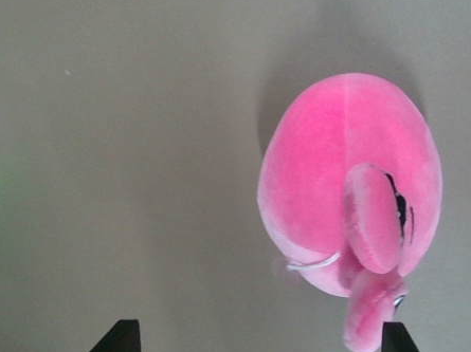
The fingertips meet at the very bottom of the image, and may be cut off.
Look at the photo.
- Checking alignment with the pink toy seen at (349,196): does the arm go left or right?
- right
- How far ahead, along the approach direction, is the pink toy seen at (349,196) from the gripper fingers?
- 0.069 meters
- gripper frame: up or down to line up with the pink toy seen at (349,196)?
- up
